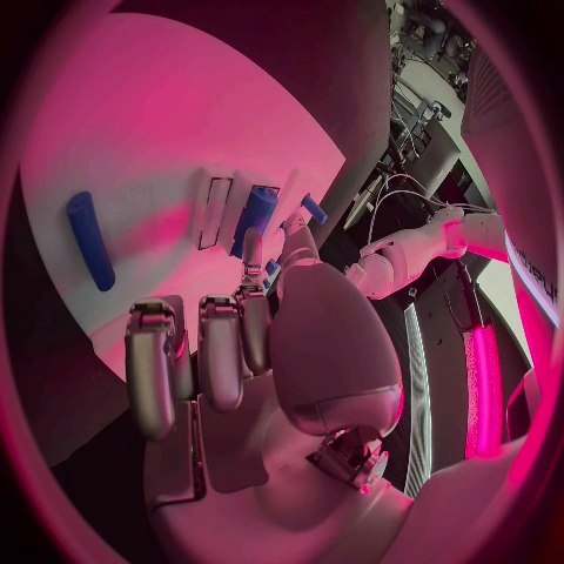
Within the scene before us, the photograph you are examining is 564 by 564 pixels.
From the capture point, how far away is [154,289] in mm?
116

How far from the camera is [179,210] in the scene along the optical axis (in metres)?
0.096

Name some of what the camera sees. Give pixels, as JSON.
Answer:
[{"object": "loose blue rod", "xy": [91, 239]}]

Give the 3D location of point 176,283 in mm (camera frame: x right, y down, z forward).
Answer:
(-99, 2, 137)

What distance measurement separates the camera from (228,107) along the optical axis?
0.240ft

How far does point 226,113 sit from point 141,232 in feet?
0.270

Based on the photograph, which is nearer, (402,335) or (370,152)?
(370,152)

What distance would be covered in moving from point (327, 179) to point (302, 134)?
0.137 metres

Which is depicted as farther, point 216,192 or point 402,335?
point 402,335

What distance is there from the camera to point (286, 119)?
0.110 m

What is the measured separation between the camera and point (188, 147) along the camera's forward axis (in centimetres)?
7.3

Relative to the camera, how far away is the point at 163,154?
6.4cm

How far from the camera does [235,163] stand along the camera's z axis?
0.107m

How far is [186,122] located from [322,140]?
0.552 ft

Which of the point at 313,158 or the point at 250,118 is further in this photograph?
the point at 313,158

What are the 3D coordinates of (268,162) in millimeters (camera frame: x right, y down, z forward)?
(-8, -89, 132)

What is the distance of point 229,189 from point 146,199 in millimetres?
58

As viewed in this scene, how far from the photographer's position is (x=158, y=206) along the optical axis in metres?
0.080
